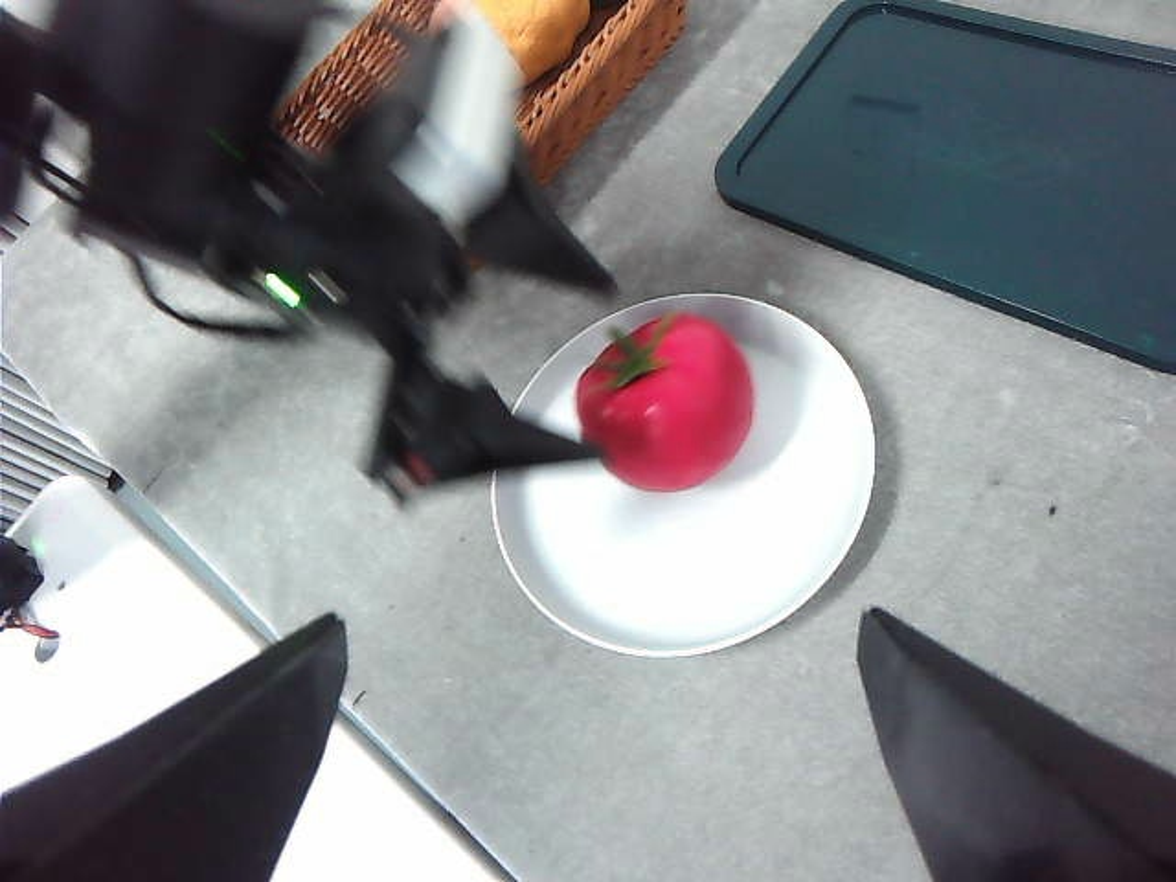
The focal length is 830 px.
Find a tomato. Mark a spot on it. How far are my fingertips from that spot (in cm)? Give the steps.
Where the fingertips would meet: at (609, 637), depth ~ 12.3 cm
Tomato: at (667, 403), depth ~ 33.7 cm
Forward = object depth - fingertip depth = 33.7 - 12.3 = 21.4 cm
Right of the fingertips ~ 2.6 cm
Down from the fingertips ~ -4.4 cm
Total distance = sqrt(forward**2 + right**2 + down**2) = sqrt(21.4**2 + 2.6**2 + (-4.4)**2) = 22.0 cm
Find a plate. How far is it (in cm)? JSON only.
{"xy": [735, 552], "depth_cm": 37.6}
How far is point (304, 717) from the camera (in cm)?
10.7
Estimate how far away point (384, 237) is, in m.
0.264
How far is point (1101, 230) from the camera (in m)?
0.385
